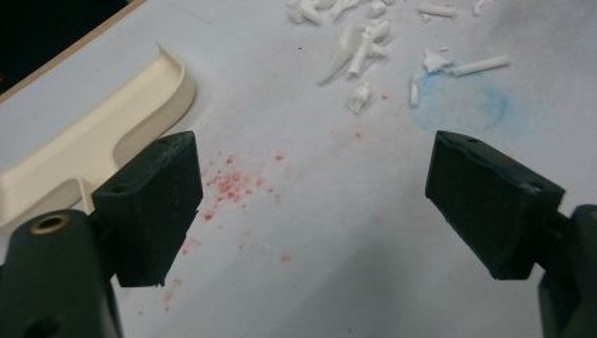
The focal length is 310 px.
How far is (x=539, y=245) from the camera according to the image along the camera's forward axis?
0.069 meters

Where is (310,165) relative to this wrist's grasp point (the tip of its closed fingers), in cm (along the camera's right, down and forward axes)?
(0.2, 0.3, 5.8)

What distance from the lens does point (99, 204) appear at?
0.069m

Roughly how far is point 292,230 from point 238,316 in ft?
0.146

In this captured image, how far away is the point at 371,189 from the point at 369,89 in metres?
0.067

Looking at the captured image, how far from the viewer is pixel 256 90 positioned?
0.214 m

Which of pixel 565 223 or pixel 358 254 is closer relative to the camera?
pixel 565 223

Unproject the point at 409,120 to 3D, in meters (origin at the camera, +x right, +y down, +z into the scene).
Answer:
(0.058, -0.026, 0.162)

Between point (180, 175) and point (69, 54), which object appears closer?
point (180, 175)

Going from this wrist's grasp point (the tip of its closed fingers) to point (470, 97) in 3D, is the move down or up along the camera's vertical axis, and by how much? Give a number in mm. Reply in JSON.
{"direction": "up", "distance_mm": 32}

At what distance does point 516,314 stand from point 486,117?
89 mm

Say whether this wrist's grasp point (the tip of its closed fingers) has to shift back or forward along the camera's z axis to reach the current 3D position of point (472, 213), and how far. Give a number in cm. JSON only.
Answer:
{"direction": "back", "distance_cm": 2.5}

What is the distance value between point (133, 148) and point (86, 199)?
0.046m

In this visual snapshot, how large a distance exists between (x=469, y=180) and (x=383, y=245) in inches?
2.27

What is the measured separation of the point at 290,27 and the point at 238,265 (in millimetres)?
189

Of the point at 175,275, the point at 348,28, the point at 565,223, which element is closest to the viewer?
the point at 565,223

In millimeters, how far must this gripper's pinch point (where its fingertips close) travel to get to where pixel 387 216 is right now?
53

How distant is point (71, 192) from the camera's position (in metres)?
0.195

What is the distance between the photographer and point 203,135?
206mm

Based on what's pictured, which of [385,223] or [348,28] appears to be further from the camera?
[348,28]

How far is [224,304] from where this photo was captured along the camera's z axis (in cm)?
13.8

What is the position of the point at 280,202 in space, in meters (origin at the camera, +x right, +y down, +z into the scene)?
(-0.009, 0.017, 0.159)

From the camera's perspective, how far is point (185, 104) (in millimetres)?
220

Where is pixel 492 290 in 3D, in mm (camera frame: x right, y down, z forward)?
(71, 44, 111)

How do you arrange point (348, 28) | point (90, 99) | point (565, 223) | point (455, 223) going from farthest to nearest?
point (90, 99) → point (348, 28) → point (455, 223) → point (565, 223)

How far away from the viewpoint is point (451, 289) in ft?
0.378

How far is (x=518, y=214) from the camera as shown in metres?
0.068
